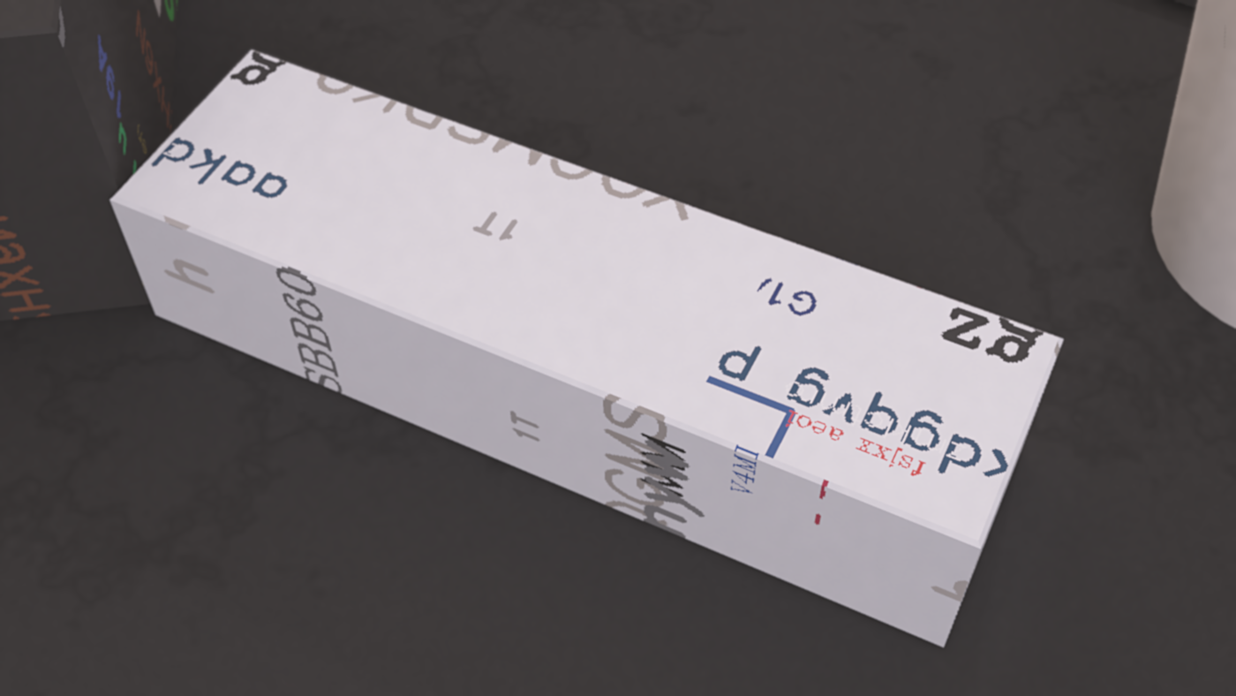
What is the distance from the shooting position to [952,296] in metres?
0.324

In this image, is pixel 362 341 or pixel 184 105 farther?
pixel 184 105

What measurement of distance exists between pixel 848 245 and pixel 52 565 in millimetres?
177

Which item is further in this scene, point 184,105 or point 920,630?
point 184,105

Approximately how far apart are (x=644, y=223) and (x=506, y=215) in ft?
0.087

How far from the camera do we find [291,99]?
1.010ft

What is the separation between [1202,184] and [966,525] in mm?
103

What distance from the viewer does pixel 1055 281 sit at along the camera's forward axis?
1.071 ft

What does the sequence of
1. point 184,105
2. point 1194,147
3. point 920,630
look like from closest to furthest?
point 920,630
point 1194,147
point 184,105

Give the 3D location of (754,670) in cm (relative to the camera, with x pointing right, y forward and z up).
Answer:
(2.5, 27.2, -5.8)

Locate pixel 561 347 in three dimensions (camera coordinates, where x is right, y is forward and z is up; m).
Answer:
(-0.010, 0.269, 0.000)

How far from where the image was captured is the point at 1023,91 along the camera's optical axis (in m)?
0.362

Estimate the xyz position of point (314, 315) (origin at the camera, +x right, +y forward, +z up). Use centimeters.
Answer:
(-5.8, 28.9, 0.6)

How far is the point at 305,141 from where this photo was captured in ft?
0.986

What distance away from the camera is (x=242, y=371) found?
31.3 cm

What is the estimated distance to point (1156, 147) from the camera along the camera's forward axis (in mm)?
351

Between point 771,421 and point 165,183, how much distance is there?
0.420 ft

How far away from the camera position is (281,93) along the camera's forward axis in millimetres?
309

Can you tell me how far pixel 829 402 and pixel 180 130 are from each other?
0.142 meters

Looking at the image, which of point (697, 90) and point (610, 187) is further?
point (697, 90)

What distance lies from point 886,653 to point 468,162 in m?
0.123

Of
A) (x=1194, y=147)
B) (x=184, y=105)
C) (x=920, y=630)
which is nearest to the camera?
(x=920, y=630)

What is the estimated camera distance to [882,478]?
252mm
